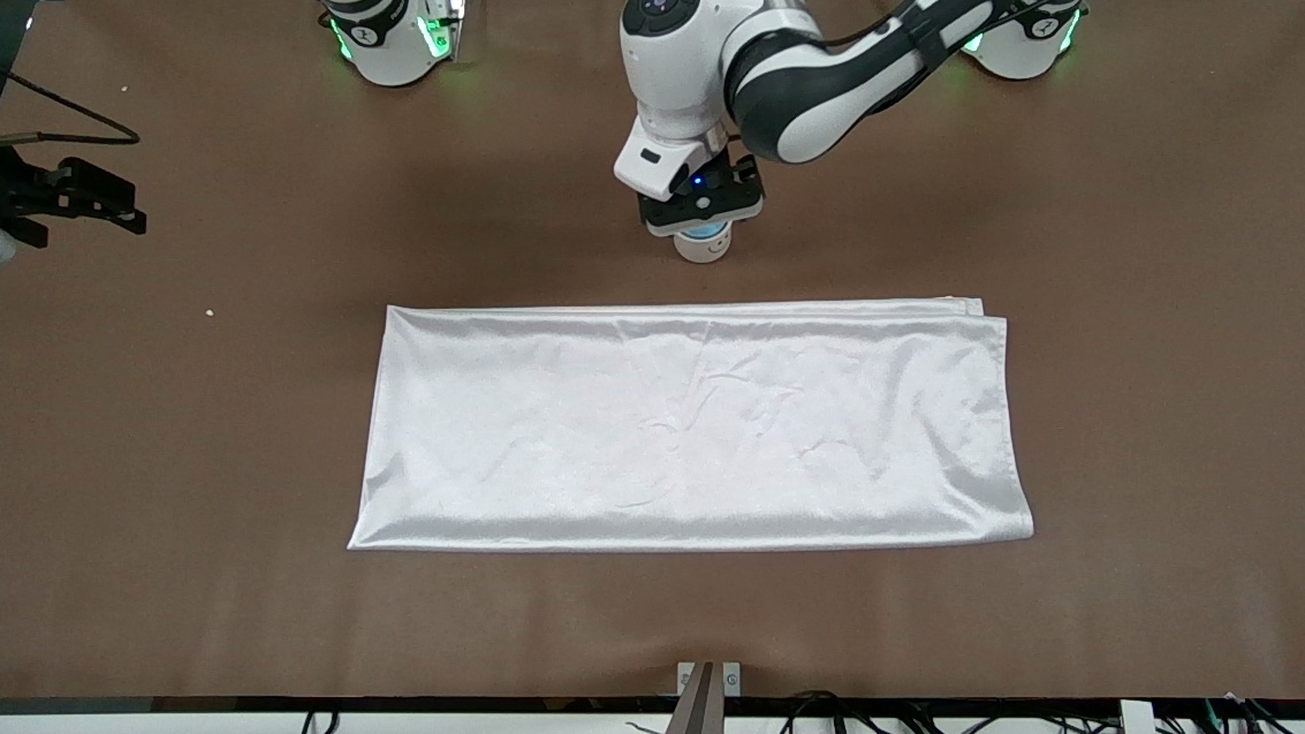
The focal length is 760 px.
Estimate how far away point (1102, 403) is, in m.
1.068
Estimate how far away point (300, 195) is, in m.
1.210
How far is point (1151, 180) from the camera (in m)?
1.191
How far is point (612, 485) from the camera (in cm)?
103.8
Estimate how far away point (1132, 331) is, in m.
1.103
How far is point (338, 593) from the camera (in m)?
1.002
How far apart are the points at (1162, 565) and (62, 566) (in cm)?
146.2
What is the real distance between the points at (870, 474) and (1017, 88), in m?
0.691
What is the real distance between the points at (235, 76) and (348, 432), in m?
0.676
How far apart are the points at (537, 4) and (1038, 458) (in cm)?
109.3
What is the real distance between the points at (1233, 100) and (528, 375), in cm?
120.6
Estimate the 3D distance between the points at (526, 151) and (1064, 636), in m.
1.035
